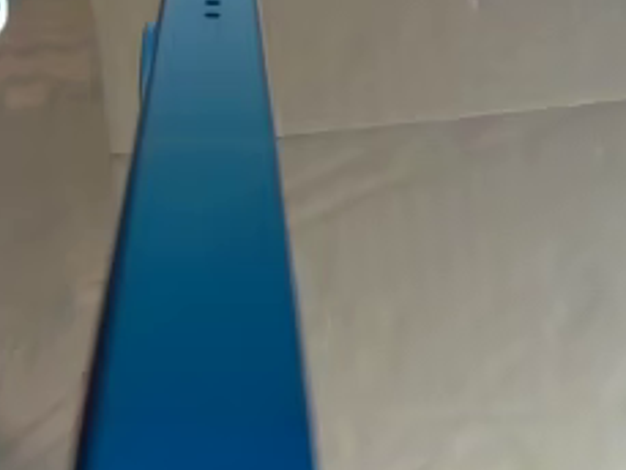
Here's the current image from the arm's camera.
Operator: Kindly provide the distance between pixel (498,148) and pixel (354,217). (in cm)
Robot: ~15.0 cm
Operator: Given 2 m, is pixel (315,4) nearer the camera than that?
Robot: yes
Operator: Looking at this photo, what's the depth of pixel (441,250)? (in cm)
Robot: ~87.8 cm
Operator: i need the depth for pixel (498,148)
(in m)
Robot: ~0.853 m
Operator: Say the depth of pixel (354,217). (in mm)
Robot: ~877 mm
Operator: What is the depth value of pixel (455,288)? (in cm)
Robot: ~88.5 cm
